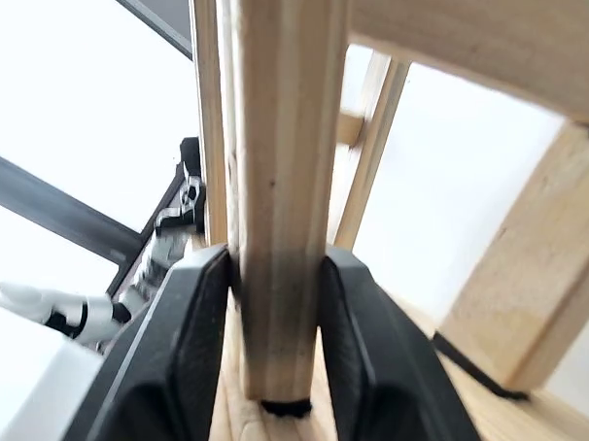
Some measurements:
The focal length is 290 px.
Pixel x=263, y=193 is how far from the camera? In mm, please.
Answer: Around 74 mm.
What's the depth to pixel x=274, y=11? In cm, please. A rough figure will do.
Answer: Around 6 cm.
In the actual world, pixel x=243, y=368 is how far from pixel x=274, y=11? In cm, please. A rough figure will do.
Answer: Around 10 cm.
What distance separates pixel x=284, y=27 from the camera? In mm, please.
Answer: Around 66 mm.
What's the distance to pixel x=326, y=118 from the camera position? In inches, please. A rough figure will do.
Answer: Around 3 in.
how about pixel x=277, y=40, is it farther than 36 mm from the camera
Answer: Yes.
